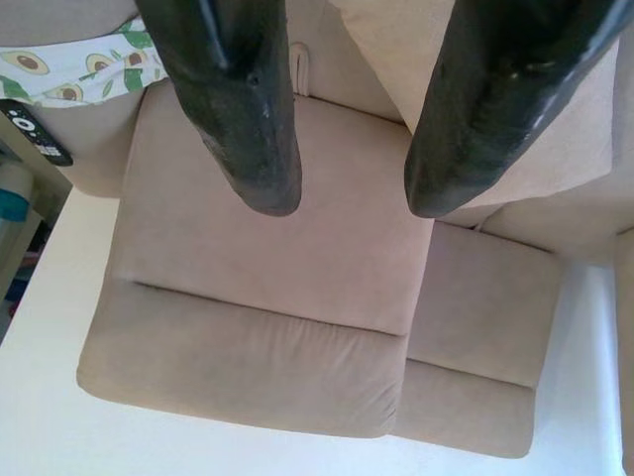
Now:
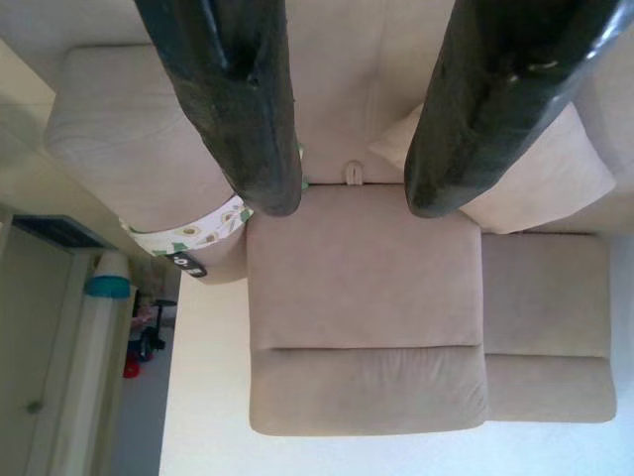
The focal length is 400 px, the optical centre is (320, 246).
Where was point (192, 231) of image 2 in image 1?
[34, 65]
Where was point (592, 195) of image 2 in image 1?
[586, 175]
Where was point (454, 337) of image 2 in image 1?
[375, 319]
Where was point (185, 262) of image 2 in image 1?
[31, 127]
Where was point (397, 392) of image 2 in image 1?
[287, 373]
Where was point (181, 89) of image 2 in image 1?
on the gripper
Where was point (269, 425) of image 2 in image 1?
[102, 383]
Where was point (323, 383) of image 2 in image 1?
[191, 341]
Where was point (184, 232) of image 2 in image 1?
[20, 61]
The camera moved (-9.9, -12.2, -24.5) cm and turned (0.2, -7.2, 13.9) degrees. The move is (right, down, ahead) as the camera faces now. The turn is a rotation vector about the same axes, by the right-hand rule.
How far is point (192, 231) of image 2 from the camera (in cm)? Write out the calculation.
Same point in image 1: (34, 65)
Lens distortion: small
Without the rotation = (34, 65) rotated by (-0.2, 7.2, -13.9) degrees = (73, 143)
Parallax in x = 73 - 192 = -119 px
Pixels from centre = 73 - 320 = -247 px
Depth = (focal length × move right - pixels from centre × move ahead) / parallax = (400 × (-9.9) - (-247) × (-24.5)) / (-119) = (-3960 - 6051.5) / (-119) = -10011.5 / (-119) = 84.1 cm
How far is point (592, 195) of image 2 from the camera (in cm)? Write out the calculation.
Same point in image 1: (586, 175)
Lens distortion: small
Without the rotation = (586, 175) rotated by (-0.2, 7.2, -13.9) degrees = (636, 96)
Parallax in y = 96 - 195 = -99 px
Pixels from centre = 96 - 246 = -150 px
Depth = (focal length × move down - pixels from centre × move ahead) / parallax = (400 × (-12.2) - (-150) × (-24.5)) / (-99) = (-4880 - 3675) / (-99) = -8555 / (-99) = 86.4 cm
